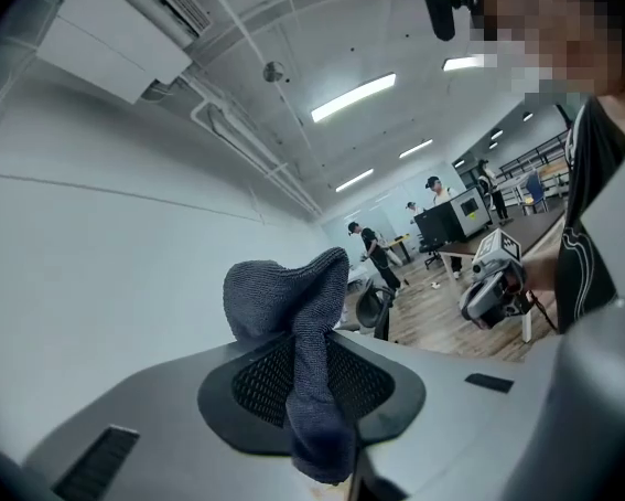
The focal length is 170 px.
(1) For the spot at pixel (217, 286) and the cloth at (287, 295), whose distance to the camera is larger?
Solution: spot at pixel (217, 286)
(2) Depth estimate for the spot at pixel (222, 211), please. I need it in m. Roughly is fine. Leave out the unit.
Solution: 1.49
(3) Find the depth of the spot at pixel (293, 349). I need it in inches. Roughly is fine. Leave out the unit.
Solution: 4
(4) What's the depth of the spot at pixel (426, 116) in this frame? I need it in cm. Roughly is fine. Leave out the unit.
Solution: 367
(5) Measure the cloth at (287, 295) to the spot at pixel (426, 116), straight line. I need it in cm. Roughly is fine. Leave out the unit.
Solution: 648
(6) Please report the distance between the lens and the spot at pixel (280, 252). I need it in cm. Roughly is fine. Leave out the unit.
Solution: 225
